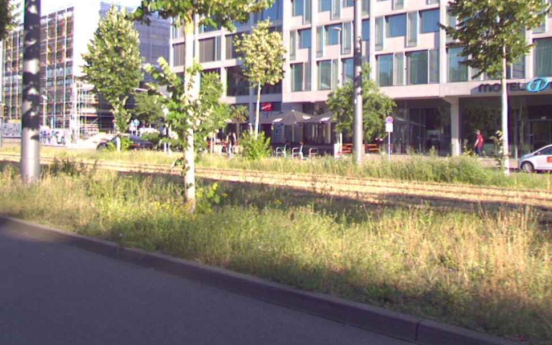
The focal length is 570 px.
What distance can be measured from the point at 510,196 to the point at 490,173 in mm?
3196

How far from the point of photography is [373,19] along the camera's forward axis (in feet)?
139

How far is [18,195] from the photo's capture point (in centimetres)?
1033

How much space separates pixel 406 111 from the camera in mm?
43509

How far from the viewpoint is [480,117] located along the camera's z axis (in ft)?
155

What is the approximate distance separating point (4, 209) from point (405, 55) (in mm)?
36042

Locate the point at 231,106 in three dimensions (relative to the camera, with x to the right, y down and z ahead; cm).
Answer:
(-450, -648, 5684)

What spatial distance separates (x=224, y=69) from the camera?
57.2 metres

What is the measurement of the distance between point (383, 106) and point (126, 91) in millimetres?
15205

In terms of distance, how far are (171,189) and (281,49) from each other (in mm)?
12867

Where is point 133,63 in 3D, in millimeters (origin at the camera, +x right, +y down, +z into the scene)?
(-7296, -5471, 28779)

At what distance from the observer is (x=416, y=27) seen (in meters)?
40.1

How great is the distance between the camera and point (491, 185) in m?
14.4

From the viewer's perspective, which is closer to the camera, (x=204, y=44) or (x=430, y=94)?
(x=430, y=94)

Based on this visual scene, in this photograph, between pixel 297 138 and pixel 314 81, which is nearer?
pixel 314 81

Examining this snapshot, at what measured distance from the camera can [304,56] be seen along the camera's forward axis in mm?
47235

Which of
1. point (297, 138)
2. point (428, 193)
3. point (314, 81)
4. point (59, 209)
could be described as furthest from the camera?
point (297, 138)

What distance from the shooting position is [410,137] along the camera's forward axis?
43.4 m

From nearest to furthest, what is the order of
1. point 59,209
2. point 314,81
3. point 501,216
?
point 501,216
point 59,209
point 314,81

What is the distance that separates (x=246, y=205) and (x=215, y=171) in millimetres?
11004

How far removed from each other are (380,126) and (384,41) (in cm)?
976

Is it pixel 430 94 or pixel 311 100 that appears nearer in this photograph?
pixel 430 94

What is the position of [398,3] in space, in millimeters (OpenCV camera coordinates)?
(9024, -12151, 41106)
